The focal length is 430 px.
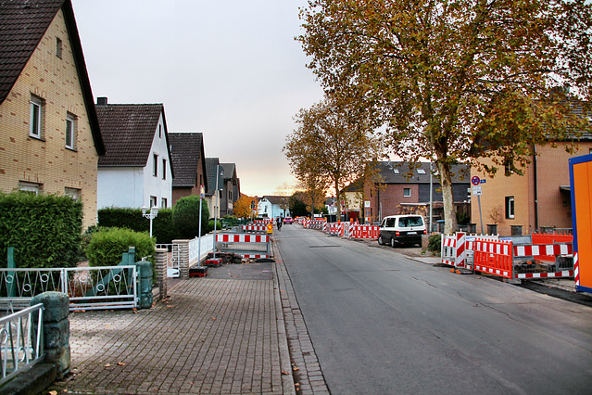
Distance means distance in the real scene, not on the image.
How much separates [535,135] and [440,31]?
4946 millimetres

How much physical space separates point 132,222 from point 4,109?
35.7ft

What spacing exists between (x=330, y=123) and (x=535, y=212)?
20901 mm

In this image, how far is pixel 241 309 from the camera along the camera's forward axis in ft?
25.9

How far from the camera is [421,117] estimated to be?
723 inches

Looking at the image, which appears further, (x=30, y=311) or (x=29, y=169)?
(x=29, y=169)

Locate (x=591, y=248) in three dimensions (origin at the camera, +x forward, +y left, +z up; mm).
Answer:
(8206, -5631, -980)

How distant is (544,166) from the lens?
24.8 m

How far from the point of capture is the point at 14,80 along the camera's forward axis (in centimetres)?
1209

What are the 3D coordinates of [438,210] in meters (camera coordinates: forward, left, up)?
(46.86, -15.52, -1.36)

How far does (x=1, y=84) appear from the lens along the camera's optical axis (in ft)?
39.5

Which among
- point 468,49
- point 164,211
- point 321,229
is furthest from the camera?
point 321,229

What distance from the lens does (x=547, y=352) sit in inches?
207

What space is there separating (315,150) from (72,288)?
34.6 meters

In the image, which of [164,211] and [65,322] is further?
[164,211]

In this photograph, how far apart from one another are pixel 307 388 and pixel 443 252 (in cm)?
1157

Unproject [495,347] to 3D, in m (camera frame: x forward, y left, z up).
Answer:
(5.52, -2.55, -1.92)

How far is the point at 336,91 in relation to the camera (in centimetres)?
1882

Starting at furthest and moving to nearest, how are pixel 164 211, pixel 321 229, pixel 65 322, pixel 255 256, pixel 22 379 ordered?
pixel 321 229 > pixel 164 211 > pixel 255 256 > pixel 65 322 > pixel 22 379

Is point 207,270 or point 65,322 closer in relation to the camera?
point 65,322

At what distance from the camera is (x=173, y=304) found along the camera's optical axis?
809 cm

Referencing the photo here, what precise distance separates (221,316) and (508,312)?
495 centimetres

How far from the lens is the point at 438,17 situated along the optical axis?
1607 cm
